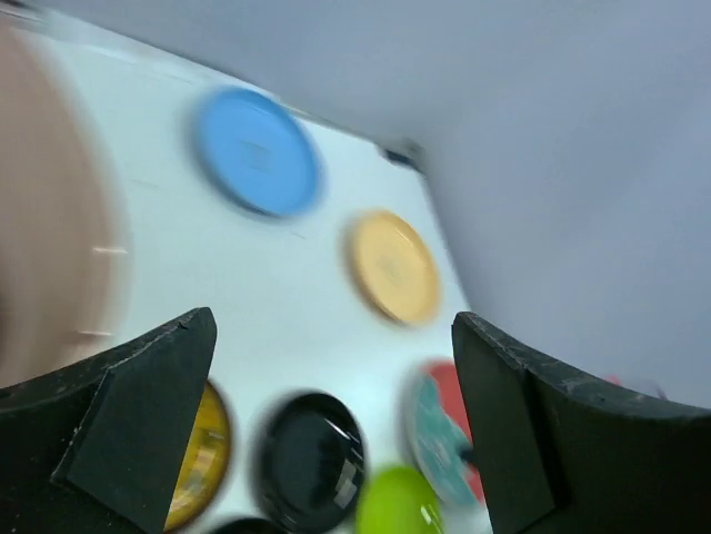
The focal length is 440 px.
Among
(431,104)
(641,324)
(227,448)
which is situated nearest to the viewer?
(227,448)

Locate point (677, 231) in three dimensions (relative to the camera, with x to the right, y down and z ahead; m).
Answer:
(0.519, -0.062, 0.678)

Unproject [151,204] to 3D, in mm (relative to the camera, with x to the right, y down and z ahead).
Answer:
(-216, -74, 479)

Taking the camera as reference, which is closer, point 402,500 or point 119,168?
point 119,168

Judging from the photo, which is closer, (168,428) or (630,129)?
(168,428)

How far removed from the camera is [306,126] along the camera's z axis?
0.733 meters

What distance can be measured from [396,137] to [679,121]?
1.638 ft

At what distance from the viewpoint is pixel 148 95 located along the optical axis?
53.3 cm

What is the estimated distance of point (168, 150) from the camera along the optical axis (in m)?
0.522

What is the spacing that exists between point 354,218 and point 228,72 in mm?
294

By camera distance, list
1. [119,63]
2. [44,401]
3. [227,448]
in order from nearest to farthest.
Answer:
1. [44,401]
2. [227,448]
3. [119,63]

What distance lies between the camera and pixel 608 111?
2.423 feet

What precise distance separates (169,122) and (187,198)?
10.6cm

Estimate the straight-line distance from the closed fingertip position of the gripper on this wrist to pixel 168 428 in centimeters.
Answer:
6.0

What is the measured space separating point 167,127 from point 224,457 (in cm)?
38.9

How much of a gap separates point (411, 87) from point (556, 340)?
54.0cm

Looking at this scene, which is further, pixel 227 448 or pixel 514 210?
pixel 514 210

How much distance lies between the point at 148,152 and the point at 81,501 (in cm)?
49.3

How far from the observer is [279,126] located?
668 millimetres

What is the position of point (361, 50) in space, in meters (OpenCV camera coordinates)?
(0.023, -0.348, 0.684)

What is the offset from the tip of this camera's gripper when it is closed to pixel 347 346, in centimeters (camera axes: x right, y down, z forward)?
(0.5, 8.6, 45.1)

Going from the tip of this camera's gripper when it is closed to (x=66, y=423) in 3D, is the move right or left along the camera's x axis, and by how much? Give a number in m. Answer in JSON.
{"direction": "left", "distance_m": 0.043}

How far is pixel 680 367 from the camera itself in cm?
68.0

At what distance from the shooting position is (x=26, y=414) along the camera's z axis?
0.065 meters

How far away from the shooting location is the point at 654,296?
700mm

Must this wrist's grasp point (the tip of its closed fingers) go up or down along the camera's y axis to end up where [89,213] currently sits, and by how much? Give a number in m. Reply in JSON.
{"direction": "up", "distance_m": 0.074}

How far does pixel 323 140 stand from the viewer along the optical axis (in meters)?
0.752
